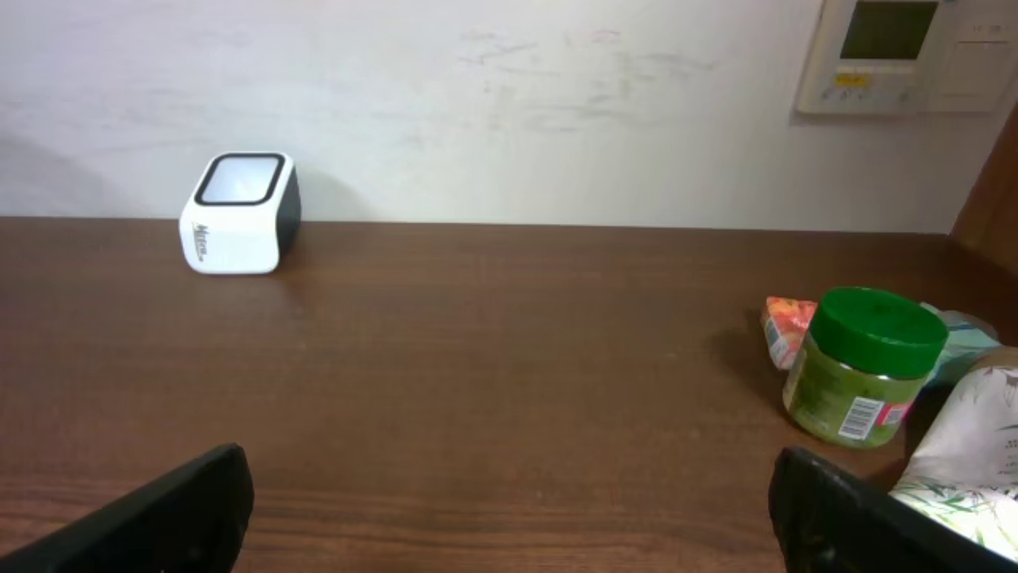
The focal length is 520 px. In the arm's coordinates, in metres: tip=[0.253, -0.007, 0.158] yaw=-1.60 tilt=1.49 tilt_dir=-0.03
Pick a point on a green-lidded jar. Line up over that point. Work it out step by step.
Green-lidded jar: at (875, 341)
Where the gripper would land: below the image
Offset right in the image ~ 0.206 m
Offset up in the image ~ 0.169 m
Image right, in the arm's axes = (cos(yaw), sin(yaw)) = (cos(-1.60), sin(-1.60)) = (-0.029, -1.000)
Image up, in the arm's axes = (-sin(yaw), cos(yaw)) = (1.000, -0.029)
Move = offset right * image right + offset up * image up = 0.206 * (-0.029, -1.000) + 0.169 * (1.000, -0.029) = (0.163, -0.211) m
Goal = tip + move = (0.253, -0.007) + (0.163, -0.211) = (0.416, -0.218) m
Distance to move = sqrt(0.163**2 + (-0.211)**2) = 0.267 m
Lined up before the move (within 0.02 m)? 0.267 >= 0.02, so no
